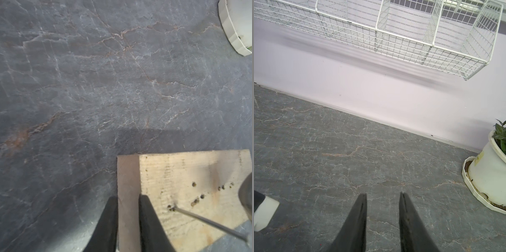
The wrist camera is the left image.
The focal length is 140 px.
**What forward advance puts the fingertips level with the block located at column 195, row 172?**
It's 0.035 m.

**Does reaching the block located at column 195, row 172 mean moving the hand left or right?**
Right.

